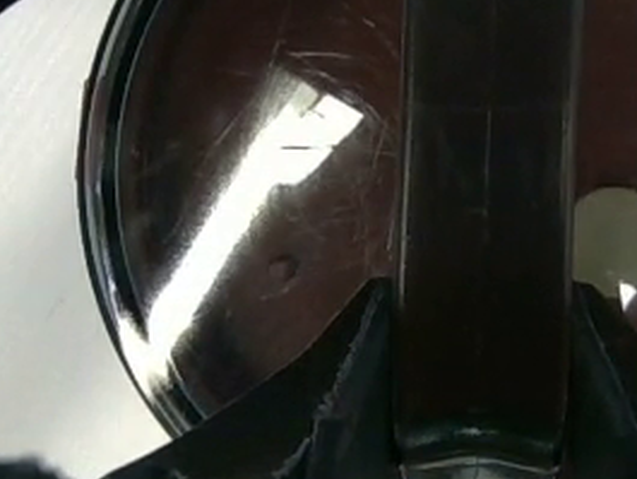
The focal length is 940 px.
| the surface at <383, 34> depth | 16.0cm |
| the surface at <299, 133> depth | 16.6cm |
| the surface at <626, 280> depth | 16.2cm |
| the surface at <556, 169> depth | 11.6cm |
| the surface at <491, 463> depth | 12.3cm |
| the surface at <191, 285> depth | 17.2cm |
